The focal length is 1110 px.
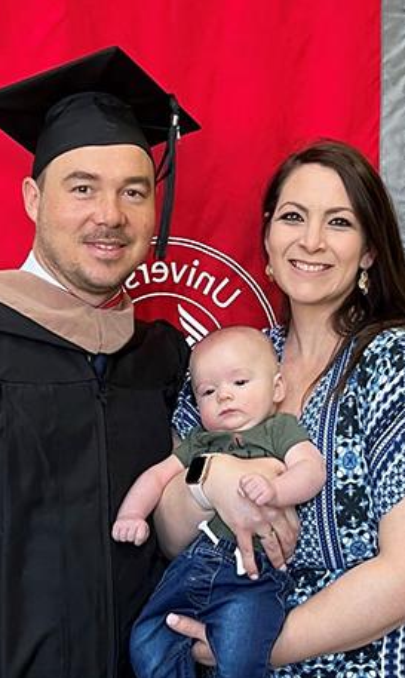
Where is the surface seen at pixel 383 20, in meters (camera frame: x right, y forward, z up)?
(0.39, 2.43, 0.69)

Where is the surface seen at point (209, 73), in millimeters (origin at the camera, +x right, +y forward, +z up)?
(16, 2340, 556)

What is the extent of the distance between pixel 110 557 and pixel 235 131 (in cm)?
101

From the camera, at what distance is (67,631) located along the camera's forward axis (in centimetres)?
172

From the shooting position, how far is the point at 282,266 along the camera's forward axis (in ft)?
6.09

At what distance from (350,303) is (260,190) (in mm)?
576

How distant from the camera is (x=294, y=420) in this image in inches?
68.4

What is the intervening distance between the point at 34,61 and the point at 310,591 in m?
1.17

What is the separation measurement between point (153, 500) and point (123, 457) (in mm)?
96

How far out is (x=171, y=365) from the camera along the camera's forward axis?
6.51 feet

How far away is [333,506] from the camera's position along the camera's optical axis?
171cm

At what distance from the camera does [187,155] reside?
2.33 meters

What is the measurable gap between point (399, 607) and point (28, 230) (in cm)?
109

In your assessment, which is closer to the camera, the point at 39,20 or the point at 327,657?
the point at 327,657

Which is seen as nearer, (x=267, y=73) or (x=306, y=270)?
(x=306, y=270)

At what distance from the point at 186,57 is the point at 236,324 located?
57 cm

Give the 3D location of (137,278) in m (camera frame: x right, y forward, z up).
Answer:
(-0.14, 2.30, 0.13)

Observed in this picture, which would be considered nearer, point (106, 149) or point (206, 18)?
point (106, 149)

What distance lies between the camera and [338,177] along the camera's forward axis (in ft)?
6.02

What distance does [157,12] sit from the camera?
230 centimetres

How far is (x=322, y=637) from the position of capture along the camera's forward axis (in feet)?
5.25
